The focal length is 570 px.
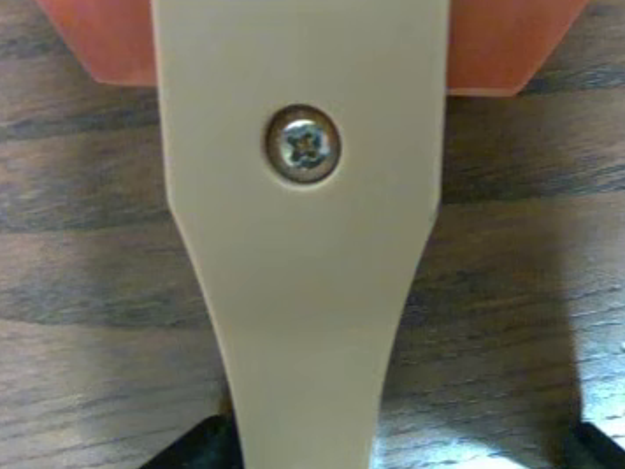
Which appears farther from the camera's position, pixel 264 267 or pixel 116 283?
pixel 116 283

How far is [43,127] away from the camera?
0.095 m

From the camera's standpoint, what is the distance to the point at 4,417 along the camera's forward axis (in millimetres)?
109

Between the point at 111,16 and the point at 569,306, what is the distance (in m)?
0.075

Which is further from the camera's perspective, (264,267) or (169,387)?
(169,387)

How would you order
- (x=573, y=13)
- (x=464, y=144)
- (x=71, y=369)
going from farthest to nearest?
(x=71, y=369), (x=464, y=144), (x=573, y=13)

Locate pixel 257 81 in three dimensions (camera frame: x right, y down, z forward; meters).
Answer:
(-0.006, -0.017, 0.065)

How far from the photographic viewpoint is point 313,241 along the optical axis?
0.070 meters

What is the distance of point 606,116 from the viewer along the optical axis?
78mm

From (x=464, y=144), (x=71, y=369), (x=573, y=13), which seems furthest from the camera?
(x=71, y=369)

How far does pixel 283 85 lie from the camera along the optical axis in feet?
0.211

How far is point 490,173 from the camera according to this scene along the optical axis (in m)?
0.083

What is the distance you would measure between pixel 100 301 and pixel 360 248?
51 mm

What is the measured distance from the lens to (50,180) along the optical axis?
3.80 inches

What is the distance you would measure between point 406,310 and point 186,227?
0.038 metres

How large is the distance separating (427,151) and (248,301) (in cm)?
2.9

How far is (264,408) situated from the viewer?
79mm

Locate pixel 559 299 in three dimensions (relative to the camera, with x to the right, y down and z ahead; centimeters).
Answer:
(3.9, 1.0, 8.6)

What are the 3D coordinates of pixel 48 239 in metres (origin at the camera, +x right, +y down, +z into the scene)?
(-0.042, 0.001, 0.099)

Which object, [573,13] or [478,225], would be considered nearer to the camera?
[573,13]

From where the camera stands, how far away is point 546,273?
85 millimetres

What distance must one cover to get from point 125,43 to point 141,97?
2.1cm

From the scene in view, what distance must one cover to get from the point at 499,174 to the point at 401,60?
0.098 ft
